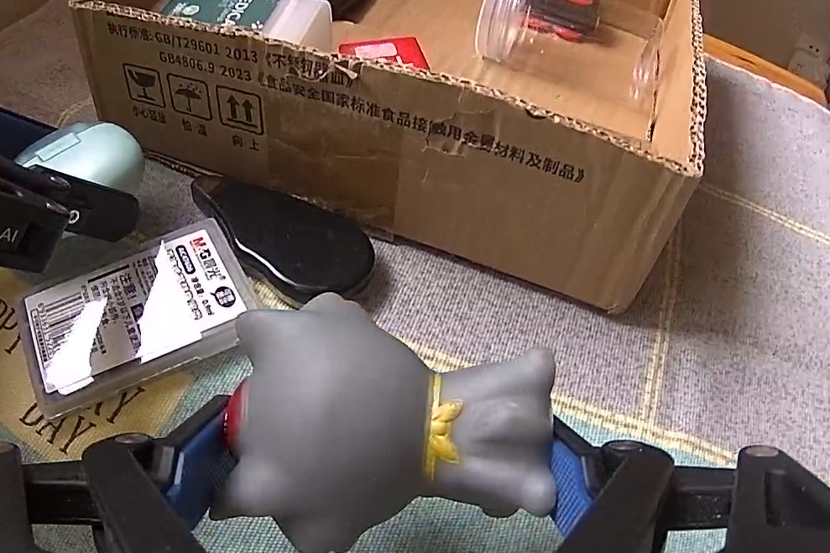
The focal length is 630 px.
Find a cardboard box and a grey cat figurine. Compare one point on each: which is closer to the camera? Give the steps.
Cardboard box: at (525, 174), depth: about 20.2 cm
Grey cat figurine: at (343, 427), depth: about 11.2 cm
Comparison: 11.2 < 20.2
Closer: grey cat figurine
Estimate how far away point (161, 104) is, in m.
0.246
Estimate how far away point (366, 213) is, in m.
0.246
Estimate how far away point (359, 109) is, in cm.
21.0
